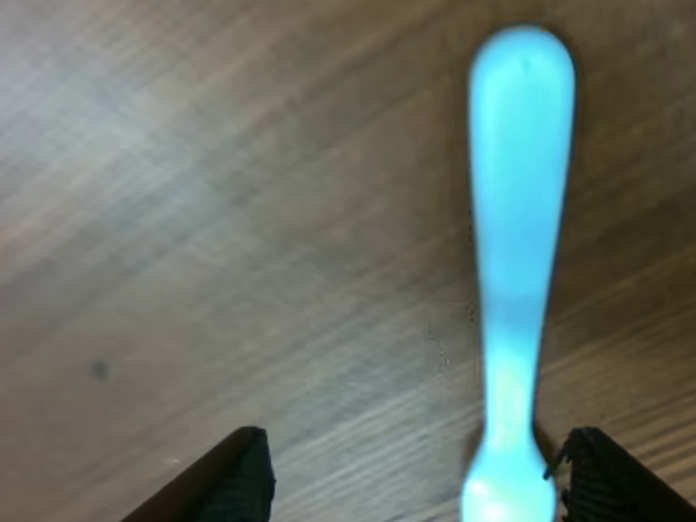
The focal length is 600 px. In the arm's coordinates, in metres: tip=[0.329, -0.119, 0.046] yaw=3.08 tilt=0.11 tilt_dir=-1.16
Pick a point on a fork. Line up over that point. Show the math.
Fork: pixel (522, 66)
Going straight down, the gripper lands at: (431, 297)
Offset right in the image: about 0.019 m
Offset up in the image: about 0.056 m
Image right, in the arm's axes = (cos(yaw), sin(yaw)) = (cos(3.08), sin(3.08)) = (-0.998, 0.062)
Image up, in the arm's axes = (-sin(yaw), cos(yaw)) = (-0.062, -0.998)
Move = offset right * image right + offset up * image up = 0.019 * (-0.998, 0.062) + 0.056 * (-0.062, -0.998) = (-0.022, -0.055) m
Target = tip + move = (0.329, -0.119) + (-0.022, -0.055) = (0.307, -0.174) m
Length of the move = sqrt((-0.022)^2 + (-0.055)^2) = 0.059 m
Lined up before the move (within 0.02 m)? 0.059 >= 0.02, so no
